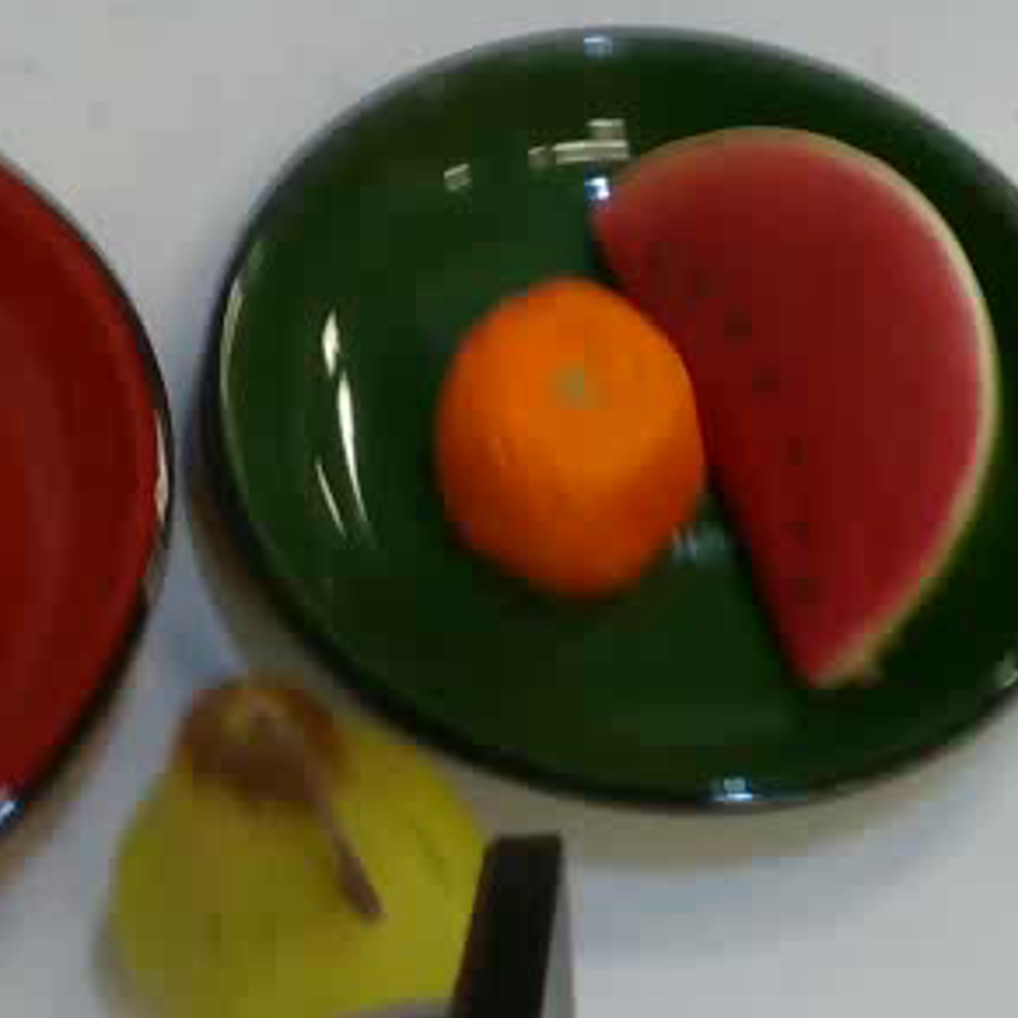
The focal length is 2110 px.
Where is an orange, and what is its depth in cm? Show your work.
Position in the image: (564, 400)
Edges: (570, 281), (570, 592)
Size in the image = 592 − 281 = 311 px
Real size ≈ 7.3 cm
Distance = focal length × real size ÷ size in the image = 2110 × 7.3 ÷ 311 = 49.5 cm
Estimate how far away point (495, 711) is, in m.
0.476
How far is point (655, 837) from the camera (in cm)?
47.9
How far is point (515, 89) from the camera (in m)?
0.552
